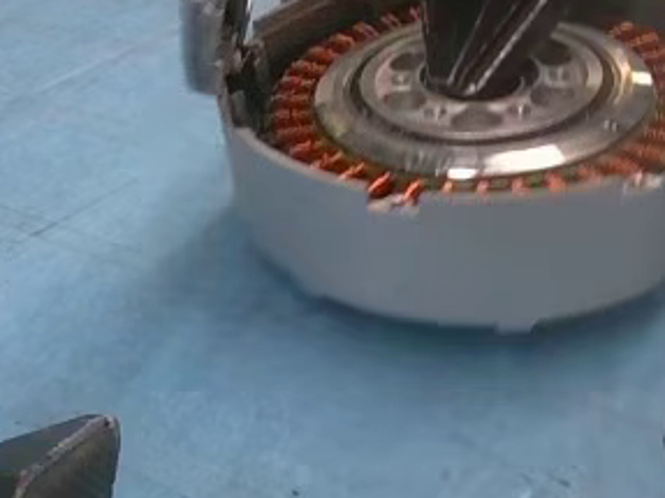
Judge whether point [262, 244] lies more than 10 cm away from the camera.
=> yes
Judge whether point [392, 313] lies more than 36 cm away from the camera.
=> no
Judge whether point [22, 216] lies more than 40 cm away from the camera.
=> no
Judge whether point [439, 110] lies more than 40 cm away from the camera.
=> no
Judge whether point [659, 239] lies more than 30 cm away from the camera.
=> no
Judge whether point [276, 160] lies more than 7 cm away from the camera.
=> yes
